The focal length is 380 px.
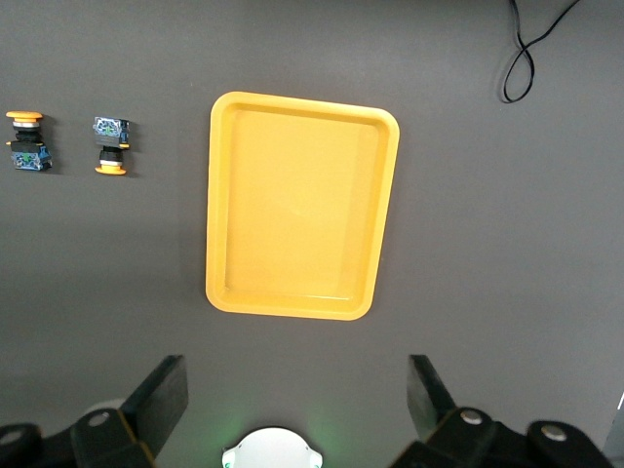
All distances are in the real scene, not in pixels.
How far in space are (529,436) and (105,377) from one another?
73.2 cm

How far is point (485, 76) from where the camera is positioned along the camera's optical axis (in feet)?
1.80

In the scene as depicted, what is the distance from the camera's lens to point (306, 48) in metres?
0.53

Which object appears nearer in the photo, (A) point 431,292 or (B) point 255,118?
(B) point 255,118

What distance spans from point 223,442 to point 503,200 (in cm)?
66.6

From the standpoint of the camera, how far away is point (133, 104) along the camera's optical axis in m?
0.54

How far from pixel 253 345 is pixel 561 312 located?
1.807 ft

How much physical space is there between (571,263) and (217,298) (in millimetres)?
600

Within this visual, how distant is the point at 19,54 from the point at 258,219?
394 mm

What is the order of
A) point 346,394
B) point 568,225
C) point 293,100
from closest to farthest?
point 293,100 < point 568,225 < point 346,394

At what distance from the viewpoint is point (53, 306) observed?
24.27 inches

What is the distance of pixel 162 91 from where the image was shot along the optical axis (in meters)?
0.53

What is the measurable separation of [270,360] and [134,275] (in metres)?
0.27

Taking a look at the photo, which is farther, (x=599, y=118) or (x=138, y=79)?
(x=599, y=118)

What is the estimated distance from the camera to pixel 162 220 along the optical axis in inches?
23.06

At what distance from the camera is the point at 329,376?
68.5 centimetres

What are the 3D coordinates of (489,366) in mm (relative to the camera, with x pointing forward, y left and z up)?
(697, -326, -243)

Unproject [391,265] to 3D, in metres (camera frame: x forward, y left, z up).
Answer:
(0.627, -0.128, -0.050)

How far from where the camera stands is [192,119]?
1.789 ft

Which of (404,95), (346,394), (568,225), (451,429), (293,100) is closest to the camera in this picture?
(451,429)

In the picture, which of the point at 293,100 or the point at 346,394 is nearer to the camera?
the point at 293,100

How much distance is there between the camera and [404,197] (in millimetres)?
595

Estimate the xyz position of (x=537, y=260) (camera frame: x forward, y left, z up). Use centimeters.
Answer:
(63.9, -38.1, -4.3)
